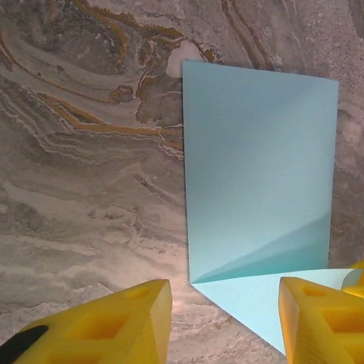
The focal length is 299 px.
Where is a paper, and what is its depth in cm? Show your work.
Position in the image: (257, 166)
Opposite edges: (262, 71), (274, 347)
Apparent size = √((274 − 262)² + (347 − 71)²) = 276 px
Physical size ≈ 15.9 cm
Depth = focal length × physical size ÷ apparent size = 299 × 15.9 ÷ 276 = 17.2 cm
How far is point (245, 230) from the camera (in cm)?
15.8
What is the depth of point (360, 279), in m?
0.170
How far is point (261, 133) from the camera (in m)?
0.159
